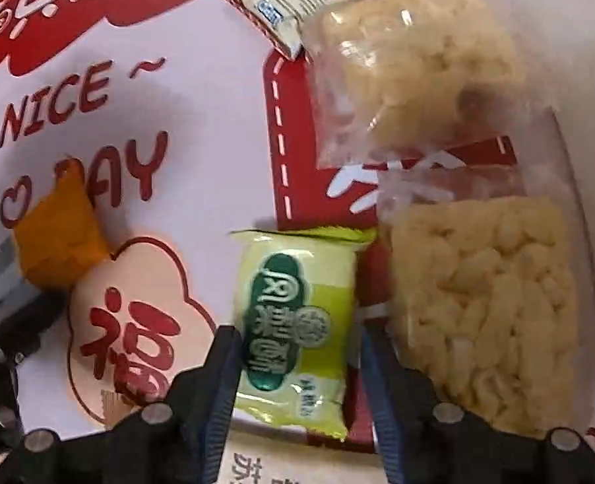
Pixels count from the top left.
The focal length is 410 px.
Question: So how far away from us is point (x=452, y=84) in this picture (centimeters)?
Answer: It's roughly 12.6 cm from the lens.

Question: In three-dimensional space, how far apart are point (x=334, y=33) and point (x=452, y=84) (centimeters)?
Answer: The distance is about 4.8 cm.

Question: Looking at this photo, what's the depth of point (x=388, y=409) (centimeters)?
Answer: 8.3 cm.

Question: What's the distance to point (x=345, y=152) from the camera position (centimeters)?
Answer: 14.6 cm from the camera.

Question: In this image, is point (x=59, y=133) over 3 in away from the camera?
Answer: Yes

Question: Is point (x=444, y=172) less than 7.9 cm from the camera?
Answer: No

